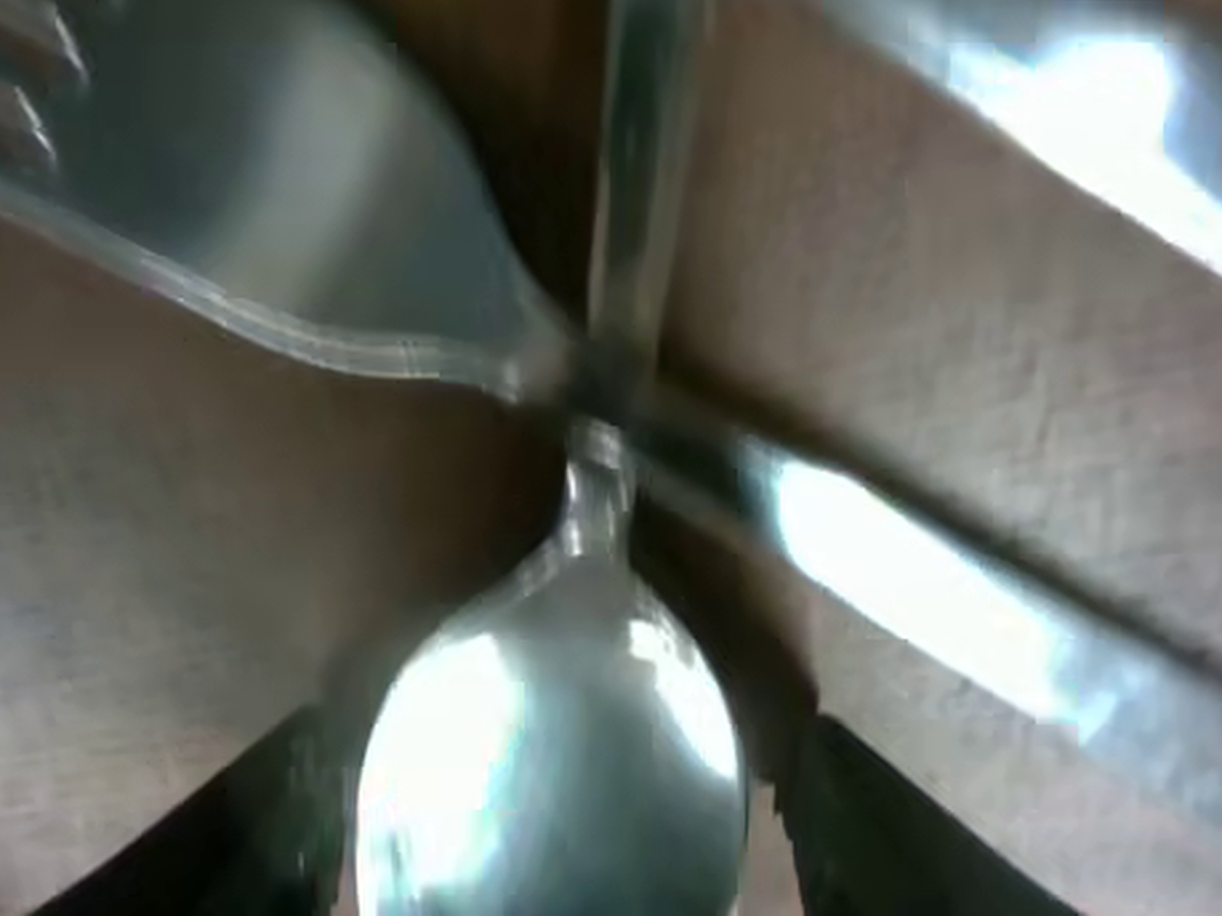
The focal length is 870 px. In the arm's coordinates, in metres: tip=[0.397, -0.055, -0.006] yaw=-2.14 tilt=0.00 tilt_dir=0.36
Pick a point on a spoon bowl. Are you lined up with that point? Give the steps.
Spoon bowl: at (555, 741)
Spot straight below the gripper: (557, 750)
Gap right in the picture: about -0.001 m
Gap up in the picture: about 0.008 m
Picture right, in the arm's axes = (cos(yaw), sin(yaw)) = (cos(-2.14), sin(-2.14)) = (-0.539, -0.842)
Picture up, in the arm's axes = (-sin(yaw), cos(yaw)) = (0.842, -0.539)
Move = gap right * picture right + gap up * picture up = -0.001 * (-0.539, -0.842) + 0.008 * (0.842, -0.539) = (0.007, -0.003) m
Target = tip + move = (0.397, -0.055) + (0.007, -0.003) = (0.404, -0.058) m
Distance to move = sqrt(0.007^2 + (-0.003)^2) = 0.008 m
Lined up (within 0.02 m)? 0.008 < 0.02, so yes
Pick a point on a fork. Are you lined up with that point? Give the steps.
Fork: at (222, 174)
Spot straight below the gripper: (557, 750)
Gap right in the picture: about -0.029 m
Gap up in the picture: about 0.061 m
Picture right, in the arm's axes = (cos(yaw), sin(yaw)) = (cos(-2.14), sin(-2.14)) = (-0.539, -0.842)
Picture up, in the arm's axes = (-sin(yaw), cos(yaw)) = (0.842, -0.539)
Move = gap right * picture right + gap up * picture up = -0.029 * (-0.539, -0.842) + 0.061 * (0.842, -0.539) = (0.067, -0.008) m
Target = tip + move = (0.397, -0.055) + (0.067, -0.008) = (0.464, -0.063) m
Distance to move = sqrt(0.067^2 + (-0.008)^2) = 0.067 m
Lined up (within 0.02 m)? 0.067 >= 0.02, so no
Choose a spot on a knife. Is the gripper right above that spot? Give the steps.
Knife: at (1132, 139)
Spot straight below the gripper: (557, 750)
Gap right in the picture: about 0.045 m
Gap up in the picture: about 0.065 m
Picture right, in the arm's axes = (cos(yaw), sin(yaw)) = (cos(-2.14), sin(-2.14)) = (-0.539, -0.842)
Picture up, in the arm's axes = (-sin(yaw), cos(yaw)) = (0.842, -0.539)
Move = gap right * picture right + gap up * picture up = 0.045 * (-0.539, -0.842) + 0.065 * (0.842, -0.539) = (0.030, -0.073) m
Target = tip + move = (0.397, -0.055) + (0.030, -0.073) = (0.427, -0.128) m
Distance to move = sqrt(0.030^2 + (-0.073)^2) = 0.079 m
Lined up (within 0.02 m)? 0.079 >= 0.02, so no
